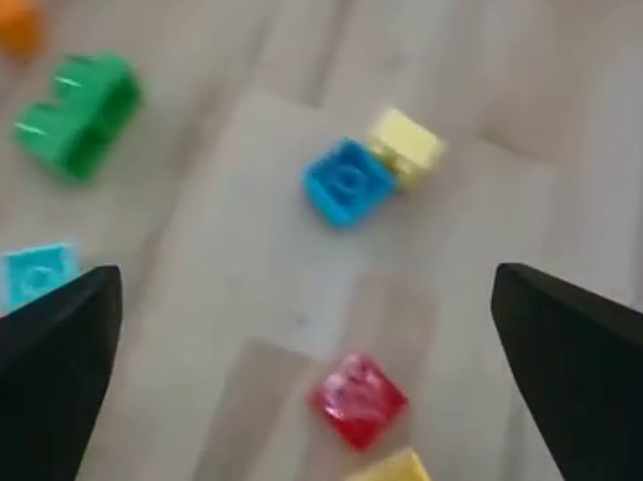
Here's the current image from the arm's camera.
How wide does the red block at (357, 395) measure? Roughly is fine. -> About 3 centimeters.
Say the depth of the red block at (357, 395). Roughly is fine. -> About 26 centimeters.
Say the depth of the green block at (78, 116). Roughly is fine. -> About 28 centimeters.
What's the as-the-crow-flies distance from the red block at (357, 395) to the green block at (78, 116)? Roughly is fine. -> About 18 centimeters.
